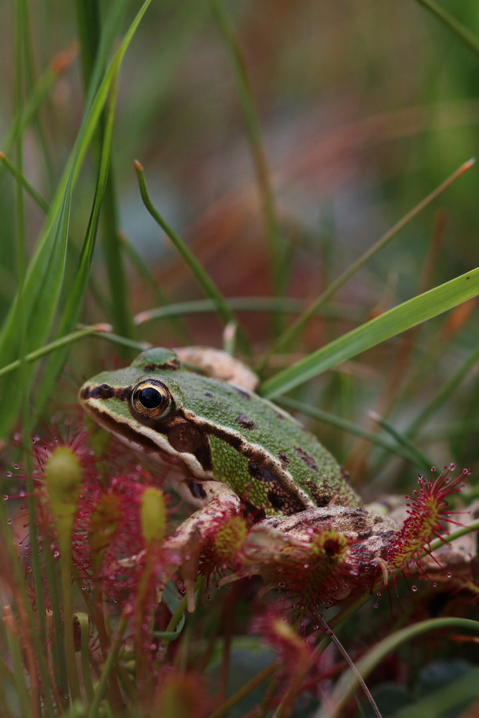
Q: I need the width of the frog located at (220, 449).
A: 2.6 centimetres
Q: i need the depth for the blade of grass located at (84, 258)
A: 10.1 centimetres
